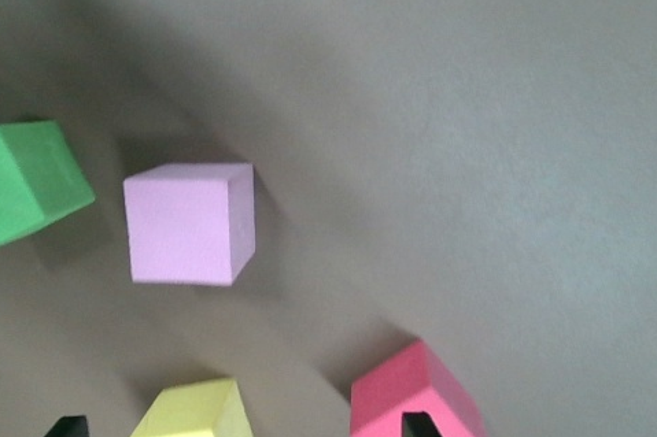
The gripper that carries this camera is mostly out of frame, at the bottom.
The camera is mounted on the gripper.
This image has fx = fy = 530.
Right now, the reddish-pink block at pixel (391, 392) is 179 mm from the gripper tips.
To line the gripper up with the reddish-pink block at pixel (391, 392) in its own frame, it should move 79 mm right and 58 mm down.
